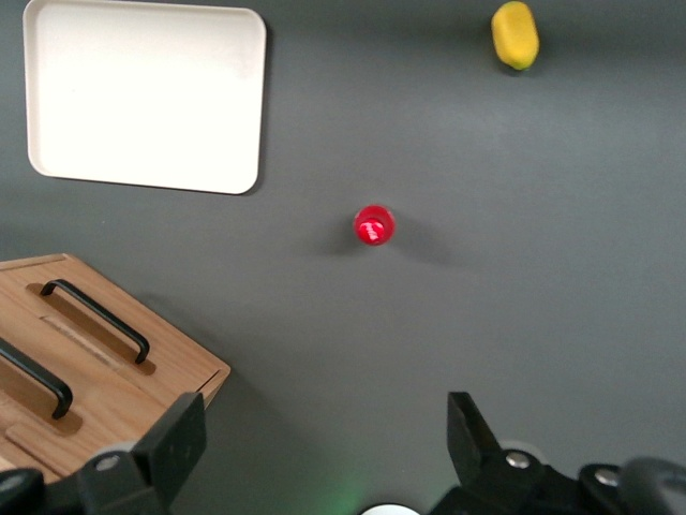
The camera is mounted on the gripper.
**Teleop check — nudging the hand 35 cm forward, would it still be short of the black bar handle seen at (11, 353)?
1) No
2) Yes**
1) No

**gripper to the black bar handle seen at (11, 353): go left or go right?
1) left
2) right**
1) left

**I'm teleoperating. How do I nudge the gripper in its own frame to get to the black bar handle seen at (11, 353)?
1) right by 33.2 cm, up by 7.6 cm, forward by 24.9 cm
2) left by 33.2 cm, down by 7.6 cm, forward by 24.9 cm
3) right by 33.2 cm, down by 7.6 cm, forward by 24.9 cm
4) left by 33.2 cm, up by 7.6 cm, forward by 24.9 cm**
2) left by 33.2 cm, down by 7.6 cm, forward by 24.9 cm

